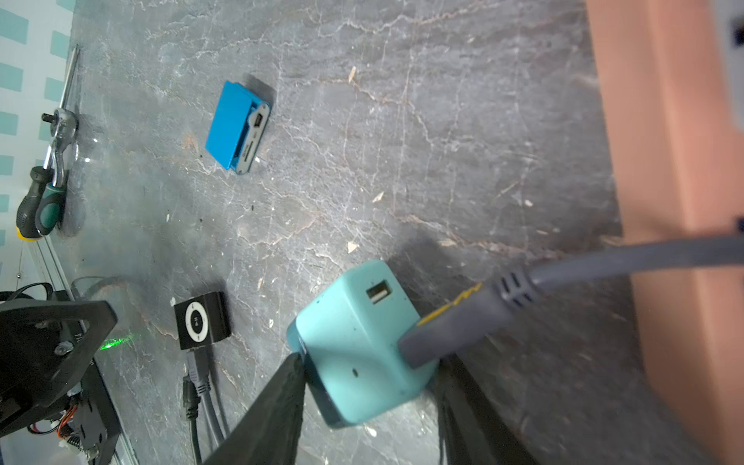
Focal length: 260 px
Q1. Give me the in-plane correction for aiming the gripper at the teal charger.
A1. Before approaching the teal charger, the arm must first move 0.007 meters left and 0.020 meters up.

